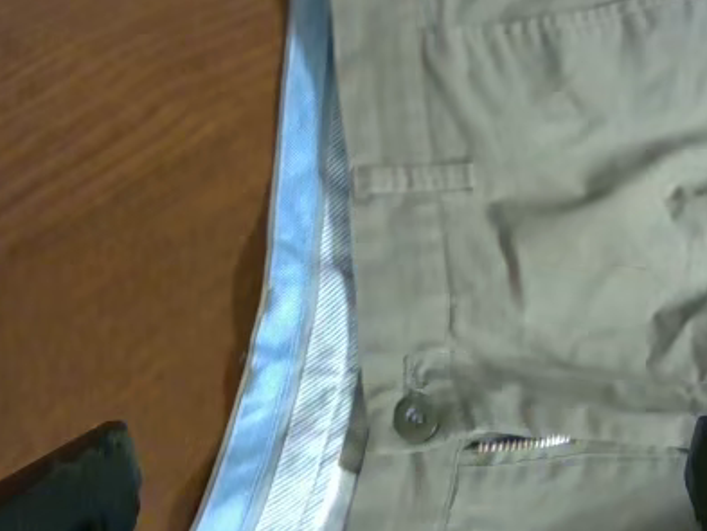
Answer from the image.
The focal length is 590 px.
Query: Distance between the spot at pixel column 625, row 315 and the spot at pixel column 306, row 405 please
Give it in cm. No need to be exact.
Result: About 14 cm apart.
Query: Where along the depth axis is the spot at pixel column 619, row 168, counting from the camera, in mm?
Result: About 257 mm from the camera.
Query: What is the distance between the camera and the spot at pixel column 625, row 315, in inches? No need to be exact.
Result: That's 10 in.
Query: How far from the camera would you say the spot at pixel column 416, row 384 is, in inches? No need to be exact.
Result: The camera is 9 in from the spot at pixel column 416, row 384.
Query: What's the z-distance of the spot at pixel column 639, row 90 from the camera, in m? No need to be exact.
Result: Maybe 0.27 m.
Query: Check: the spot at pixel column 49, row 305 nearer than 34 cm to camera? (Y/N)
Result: Y.
